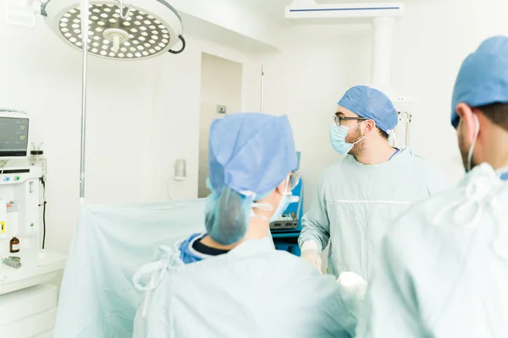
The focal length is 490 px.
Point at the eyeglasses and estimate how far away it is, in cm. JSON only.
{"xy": [345, 118], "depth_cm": 199.2}
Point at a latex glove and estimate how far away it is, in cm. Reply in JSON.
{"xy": [353, 283], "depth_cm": 146.3}
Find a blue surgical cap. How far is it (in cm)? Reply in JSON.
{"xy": [245, 169], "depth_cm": 120.5}
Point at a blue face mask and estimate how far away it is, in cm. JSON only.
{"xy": [341, 139], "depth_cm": 199.5}
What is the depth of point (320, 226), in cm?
201.6
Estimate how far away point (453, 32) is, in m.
2.84
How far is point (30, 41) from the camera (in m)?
2.31
